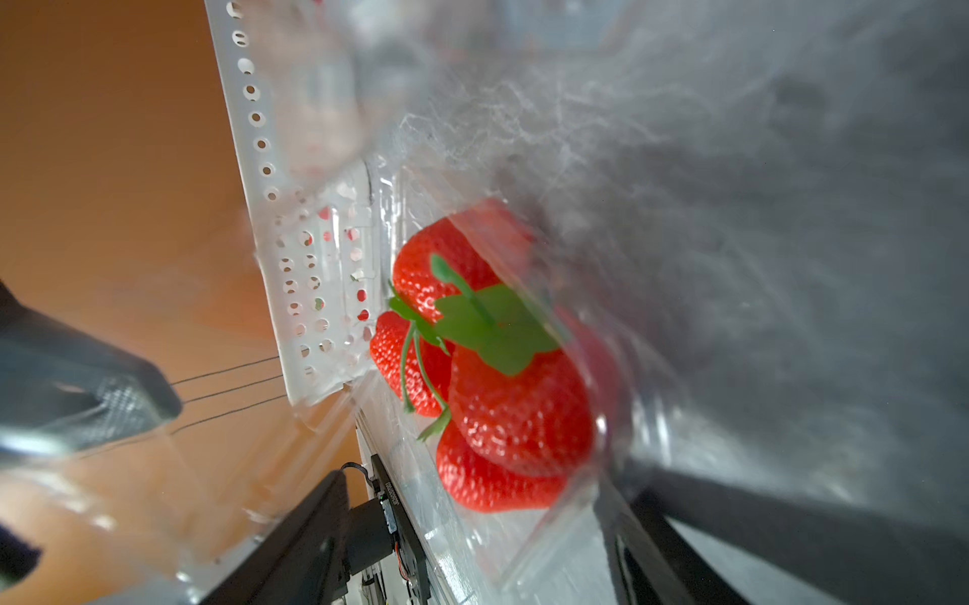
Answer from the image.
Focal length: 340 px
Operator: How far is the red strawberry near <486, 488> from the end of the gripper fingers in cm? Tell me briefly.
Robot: Something like 0.3 centimetres.
